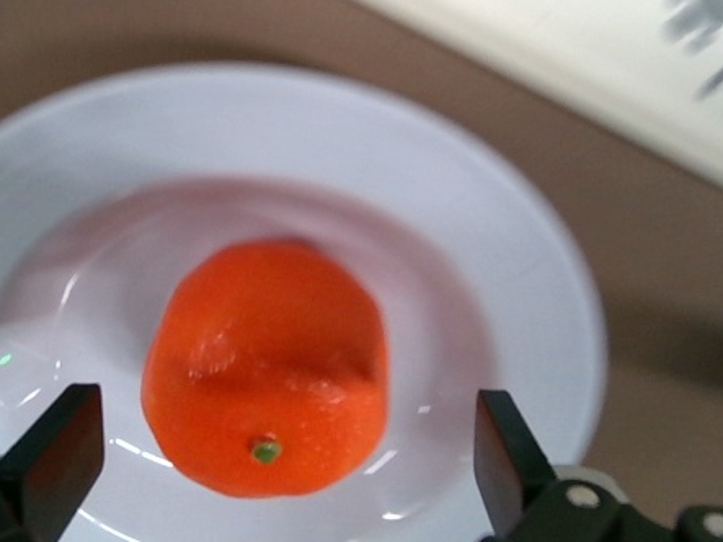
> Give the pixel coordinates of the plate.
(x=505, y=258)
